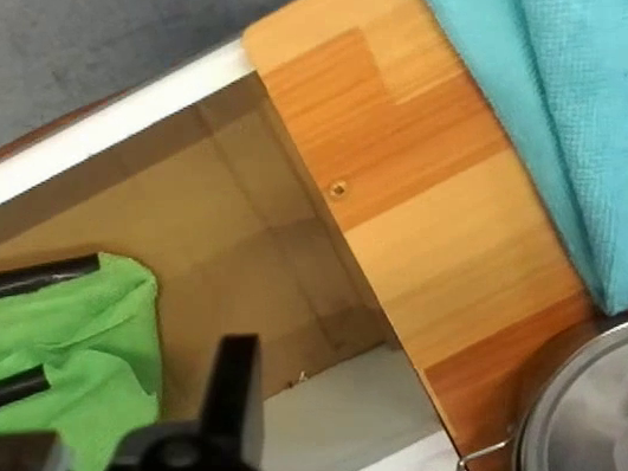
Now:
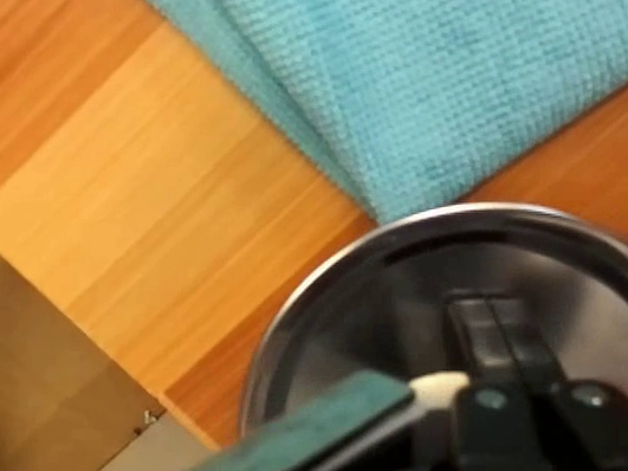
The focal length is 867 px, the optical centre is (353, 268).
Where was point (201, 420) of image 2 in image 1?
[439, 392]
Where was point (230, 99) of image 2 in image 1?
[530, 202]
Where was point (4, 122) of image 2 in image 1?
[390, 179]
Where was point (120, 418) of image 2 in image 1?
[280, 372]
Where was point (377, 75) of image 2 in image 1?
out of view
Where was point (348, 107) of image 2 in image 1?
[619, 233]
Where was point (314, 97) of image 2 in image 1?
[603, 223]
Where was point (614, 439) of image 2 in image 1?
on the gripper
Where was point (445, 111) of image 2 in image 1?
out of view
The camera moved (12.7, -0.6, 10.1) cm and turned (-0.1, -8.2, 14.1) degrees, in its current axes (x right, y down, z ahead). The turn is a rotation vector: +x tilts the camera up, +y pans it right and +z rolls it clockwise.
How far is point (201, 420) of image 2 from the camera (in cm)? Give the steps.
In image 1: (439, 392)
Lens distortion: small
Without the rotation = (439, 392) rotated by (0.1, 8.2, -14.1) degrees = (594, 353)
Disparity in x = 594 - 201 = 393 px
Pixels from centre = 594 - 353 = 241 px
Depth = (focal length · move right - pixels from centre · move ahead) / disparity = (867 · 12.7 - 241 · 10.1) / 393 = (11010.9 - 2434.1) / 393 = 8576.8 / 393 = 21.8 cm
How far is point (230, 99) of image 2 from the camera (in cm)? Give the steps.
In image 1: (530, 202)
Lens distortion: small
Without the rotation = (530, 202) rotated by (0.1, 8.2, -14.1) degrees = (640, 140)
Disparity in x = 640 - 230 = 410 px
Pixels from centre = 640 - 353 = 287 px
Depth = (focal length · move right - pixels from centre · move ahead) / disparity = (867 · 12.7 - 287 · 10.1) / 410 = (11010.9 - 2898.7) / 410 = 8112.2 / 410 = 19.8 cm
